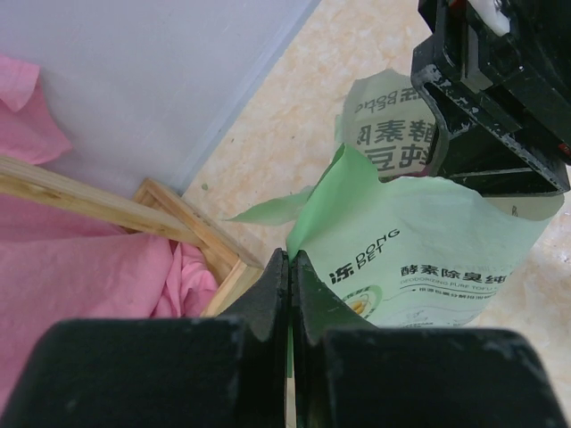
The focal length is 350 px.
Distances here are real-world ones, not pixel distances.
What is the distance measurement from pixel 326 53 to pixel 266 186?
0.760 feet

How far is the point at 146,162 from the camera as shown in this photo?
0.539 m

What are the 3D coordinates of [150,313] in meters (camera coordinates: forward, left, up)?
(0.453, 0.182, -0.129)

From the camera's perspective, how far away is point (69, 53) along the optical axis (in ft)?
1.263

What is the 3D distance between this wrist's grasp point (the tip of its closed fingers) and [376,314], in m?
0.103

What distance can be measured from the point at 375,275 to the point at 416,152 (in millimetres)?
85

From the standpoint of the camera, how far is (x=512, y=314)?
37.3cm

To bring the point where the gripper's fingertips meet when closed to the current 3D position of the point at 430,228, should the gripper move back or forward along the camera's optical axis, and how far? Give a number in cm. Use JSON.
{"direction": "forward", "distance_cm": 4.4}

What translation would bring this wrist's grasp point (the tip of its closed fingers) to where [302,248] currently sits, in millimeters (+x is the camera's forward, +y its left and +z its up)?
(3, -4, 4)

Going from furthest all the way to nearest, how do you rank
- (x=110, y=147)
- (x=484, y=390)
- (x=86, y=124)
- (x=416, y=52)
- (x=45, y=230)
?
(x=110, y=147) > (x=86, y=124) > (x=45, y=230) > (x=416, y=52) > (x=484, y=390)

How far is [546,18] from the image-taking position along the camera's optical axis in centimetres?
12.4

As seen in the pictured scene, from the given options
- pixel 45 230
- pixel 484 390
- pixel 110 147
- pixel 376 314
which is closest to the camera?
pixel 484 390

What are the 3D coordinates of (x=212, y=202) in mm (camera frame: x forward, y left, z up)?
(553, 122, 19)

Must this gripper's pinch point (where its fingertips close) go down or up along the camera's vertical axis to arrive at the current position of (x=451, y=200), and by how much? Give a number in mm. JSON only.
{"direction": "up", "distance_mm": 27}

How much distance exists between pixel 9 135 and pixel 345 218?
36.8 cm

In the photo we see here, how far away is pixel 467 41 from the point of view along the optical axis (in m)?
0.126

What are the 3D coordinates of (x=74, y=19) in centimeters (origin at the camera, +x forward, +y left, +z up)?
(37.1, 23.2, 21.1)

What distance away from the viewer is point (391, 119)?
233 millimetres

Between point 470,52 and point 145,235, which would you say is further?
point 145,235

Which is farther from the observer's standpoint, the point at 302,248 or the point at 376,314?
the point at 376,314

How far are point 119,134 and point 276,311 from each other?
480mm

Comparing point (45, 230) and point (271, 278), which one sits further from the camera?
point (45, 230)

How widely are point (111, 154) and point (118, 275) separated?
172mm

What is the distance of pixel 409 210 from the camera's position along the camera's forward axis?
0.600 feet

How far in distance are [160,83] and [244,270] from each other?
0.286 meters

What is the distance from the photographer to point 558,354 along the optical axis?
0.351 meters

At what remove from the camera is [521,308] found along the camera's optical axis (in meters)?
0.371
